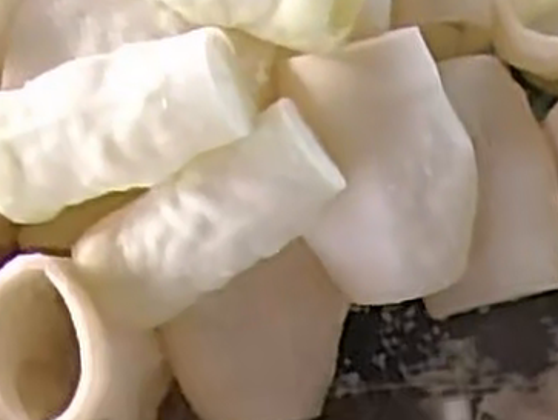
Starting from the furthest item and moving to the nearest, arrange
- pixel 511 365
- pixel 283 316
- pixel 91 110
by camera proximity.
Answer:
pixel 511 365 → pixel 283 316 → pixel 91 110

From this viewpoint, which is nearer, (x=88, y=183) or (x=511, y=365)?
(x=88, y=183)

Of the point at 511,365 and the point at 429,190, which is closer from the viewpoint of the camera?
the point at 429,190

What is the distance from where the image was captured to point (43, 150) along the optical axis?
46.3 cm

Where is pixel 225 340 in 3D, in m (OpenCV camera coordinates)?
(-0.024, 0.059, 0.506)

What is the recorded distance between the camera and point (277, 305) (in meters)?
0.506

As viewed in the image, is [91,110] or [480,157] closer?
[91,110]

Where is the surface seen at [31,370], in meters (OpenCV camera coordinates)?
(-0.111, 0.072, 0.512)

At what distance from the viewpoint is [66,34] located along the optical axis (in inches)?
20.10

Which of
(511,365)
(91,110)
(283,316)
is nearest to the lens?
(91,110)

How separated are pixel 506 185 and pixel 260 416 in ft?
0.510

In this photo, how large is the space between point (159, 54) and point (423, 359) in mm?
213

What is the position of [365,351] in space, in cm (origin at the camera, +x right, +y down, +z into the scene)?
(4.3, 7.1, 56.4)

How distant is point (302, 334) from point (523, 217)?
0.116m

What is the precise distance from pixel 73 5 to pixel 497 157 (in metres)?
0.203

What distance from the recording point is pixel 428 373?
0.561m

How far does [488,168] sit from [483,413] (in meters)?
0.121

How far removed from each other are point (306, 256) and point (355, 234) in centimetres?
2.6

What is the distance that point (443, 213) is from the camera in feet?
1.612

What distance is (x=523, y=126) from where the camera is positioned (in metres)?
0.527

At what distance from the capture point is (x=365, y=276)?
1.656 feet

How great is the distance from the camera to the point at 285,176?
45.6 cm

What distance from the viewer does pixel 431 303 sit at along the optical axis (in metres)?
0.556
